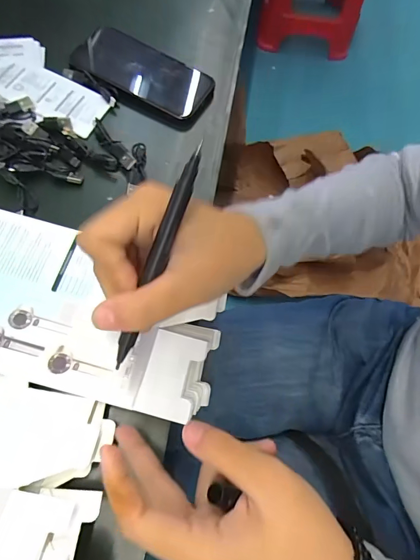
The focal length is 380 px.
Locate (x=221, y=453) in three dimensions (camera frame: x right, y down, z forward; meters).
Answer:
(0.006, 0.095, 0.211)

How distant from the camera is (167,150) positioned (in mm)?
406

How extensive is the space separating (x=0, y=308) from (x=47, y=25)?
606mm

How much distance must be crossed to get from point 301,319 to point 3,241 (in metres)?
0.31

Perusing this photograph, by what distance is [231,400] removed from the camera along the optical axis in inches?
15.07

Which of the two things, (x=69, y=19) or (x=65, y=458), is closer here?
(x=65, y=458)

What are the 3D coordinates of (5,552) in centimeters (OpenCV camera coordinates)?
(-10.6, 14.1, 19.9)

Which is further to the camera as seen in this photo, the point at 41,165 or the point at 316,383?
the point at 316,383

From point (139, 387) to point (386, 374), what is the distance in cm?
26.8

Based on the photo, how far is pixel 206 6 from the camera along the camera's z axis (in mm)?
552

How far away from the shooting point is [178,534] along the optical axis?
0.603ft

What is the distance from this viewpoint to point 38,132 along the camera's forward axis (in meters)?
0.35

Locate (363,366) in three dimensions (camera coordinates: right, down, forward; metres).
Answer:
(0.164, 0.092, 0.413)

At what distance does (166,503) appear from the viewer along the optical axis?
0.21 meters

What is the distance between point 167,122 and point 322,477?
393 mm

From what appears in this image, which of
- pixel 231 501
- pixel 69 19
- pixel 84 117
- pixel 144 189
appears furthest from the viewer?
pixel 69 19

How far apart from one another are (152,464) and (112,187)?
24.9cm

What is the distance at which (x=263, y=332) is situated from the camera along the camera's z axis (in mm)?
411

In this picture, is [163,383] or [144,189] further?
[163,383]

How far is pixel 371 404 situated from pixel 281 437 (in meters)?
0.10

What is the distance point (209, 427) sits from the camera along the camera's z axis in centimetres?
22.2

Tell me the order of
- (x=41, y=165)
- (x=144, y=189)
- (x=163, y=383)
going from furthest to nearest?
(x=41, y=165)
(x=163, y=383)
(x=144, y=189)

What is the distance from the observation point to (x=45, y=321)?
26.7 cm
